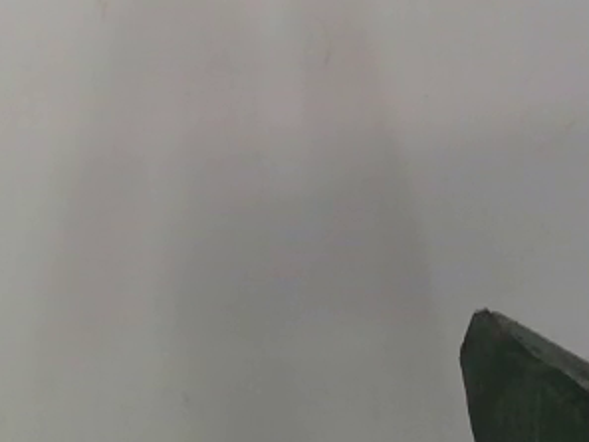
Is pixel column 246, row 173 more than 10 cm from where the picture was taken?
Yes.

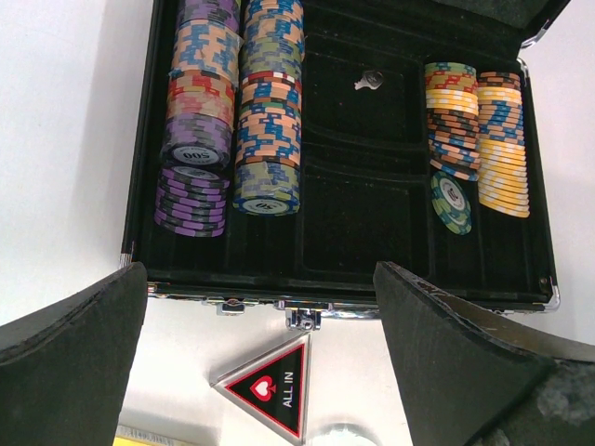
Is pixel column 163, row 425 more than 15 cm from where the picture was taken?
Yes.

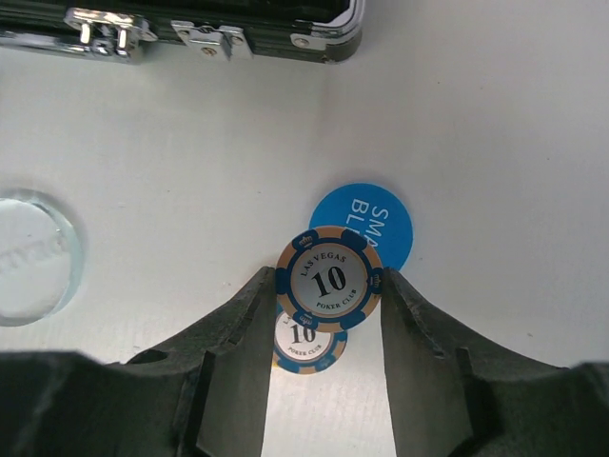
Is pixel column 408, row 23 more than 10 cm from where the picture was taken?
Yes.

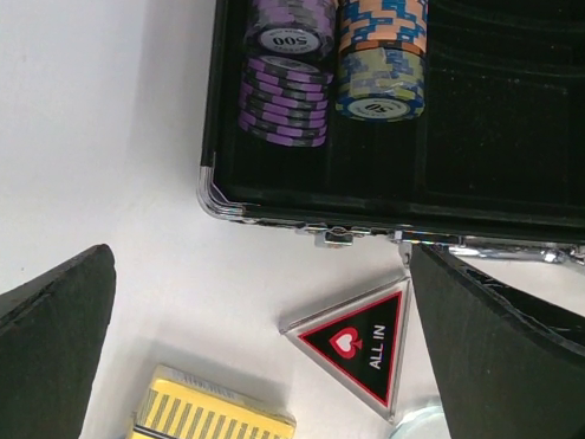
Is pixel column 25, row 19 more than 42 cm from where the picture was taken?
No.

